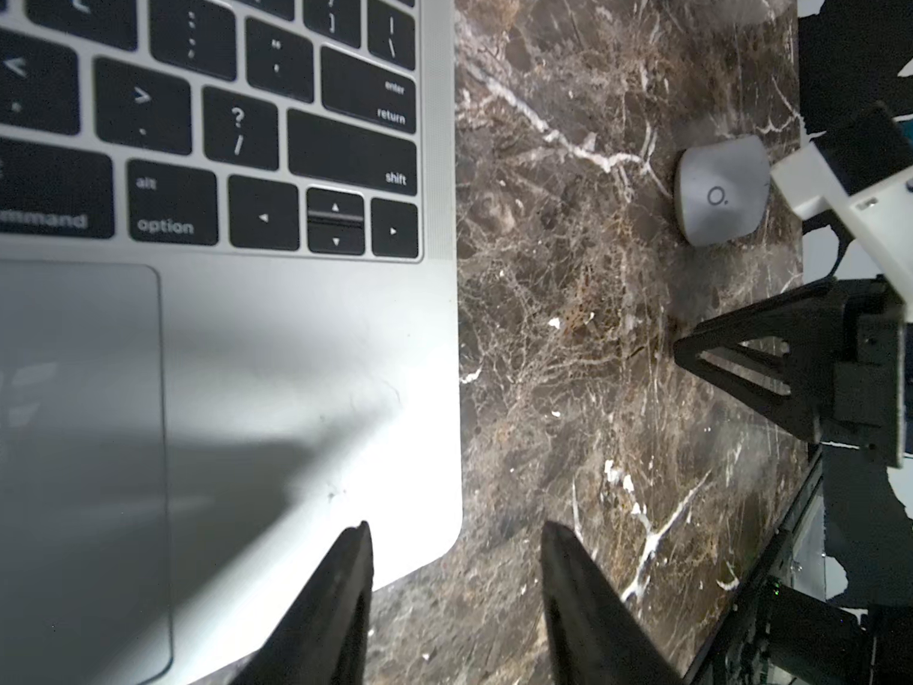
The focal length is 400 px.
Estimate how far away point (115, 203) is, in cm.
8.5
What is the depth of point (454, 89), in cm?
15.4
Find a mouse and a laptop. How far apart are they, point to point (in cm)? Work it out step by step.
Mouse: at (724, 172), depth: about 25.3 cm
Laptop: at (175, 277), depth: about 9.2 cm
Difference across the image: about 24.5 cm
Depth difference = 25.3 - 9.2 = 16.1 cm
Total distance = sqrt(difference across the image^2 + depth difference^2) = sqrt(24.5^2 + 16.1^2) = 29.3 cm
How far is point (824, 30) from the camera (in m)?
0.508
